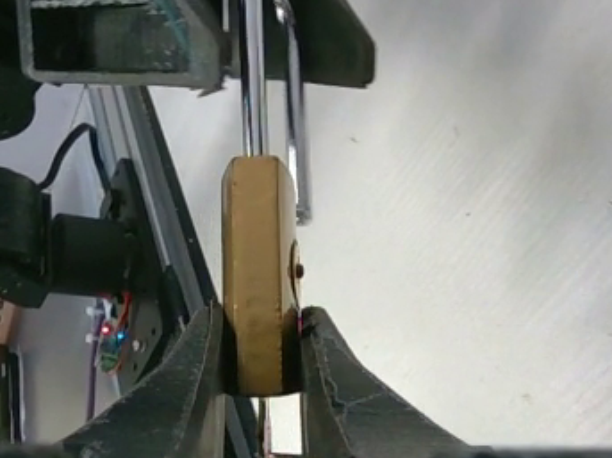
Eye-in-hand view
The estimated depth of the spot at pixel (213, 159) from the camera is 46.3 centimeters.
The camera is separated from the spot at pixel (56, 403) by 70.1 centimeters.
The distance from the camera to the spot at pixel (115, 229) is 52.8 centimeters.
